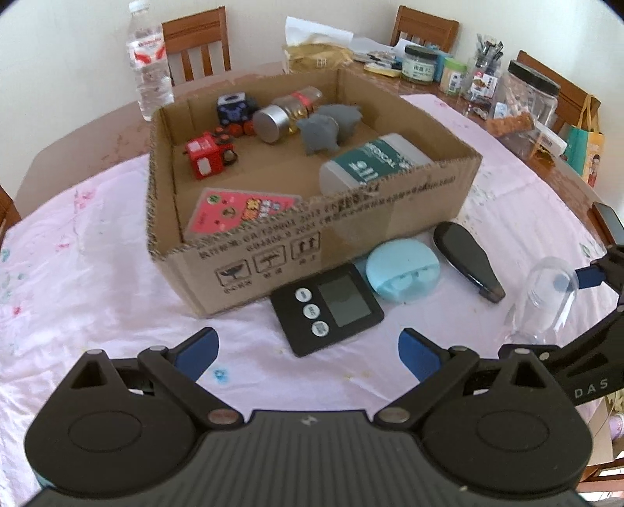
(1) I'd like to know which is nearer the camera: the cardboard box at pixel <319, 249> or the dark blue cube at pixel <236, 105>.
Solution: the cardboard box
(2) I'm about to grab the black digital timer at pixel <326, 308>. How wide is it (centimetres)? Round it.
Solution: roughly 7 cm
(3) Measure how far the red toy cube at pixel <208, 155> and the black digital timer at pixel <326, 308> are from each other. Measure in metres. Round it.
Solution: roughly 0.18 m
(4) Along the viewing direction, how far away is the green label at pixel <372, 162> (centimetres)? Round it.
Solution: roughly 22 cm
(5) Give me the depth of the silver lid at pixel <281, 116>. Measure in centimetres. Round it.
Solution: roughly 28 cm
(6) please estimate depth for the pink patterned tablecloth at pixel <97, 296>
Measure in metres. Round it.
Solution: roughly 0.20 m
